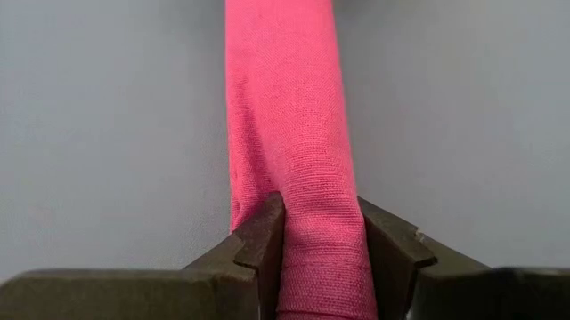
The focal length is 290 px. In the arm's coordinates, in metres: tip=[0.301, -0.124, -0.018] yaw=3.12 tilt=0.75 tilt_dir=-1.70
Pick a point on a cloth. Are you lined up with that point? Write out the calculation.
Cloth: pixel (288, 132)
Where the gripper would land if lowered vertically: (314, 213)
Gap right in the picture ≈ -0.012 m
Gap up in the picture ≈ 0.024 m
Picture right, in the arm's axes = (cos(yaw), sin(yaw)) = (cos(3.12), sin(3.12)) = (-1.000, 0.022)
Picture up, in the arm's axes = (-sin(yaw), cos(yaw)) = (-0.022, -1.000)
Move = gap right · picture right + gap up · picture up = -0.012 · (-1.000, 0.022) + 0.024 · (-0.022, -1.000) = (0.011, -0.024) m
New position = tip + move = (0.301, -0.124) + (0.011, -0.024) = (0.312, -0.148) m
Distance to move = √(0.011² + (-0.024)²) = 0.026 m
Lined up (within 0.02 m)? 0.026 ≥ 0.02, so no
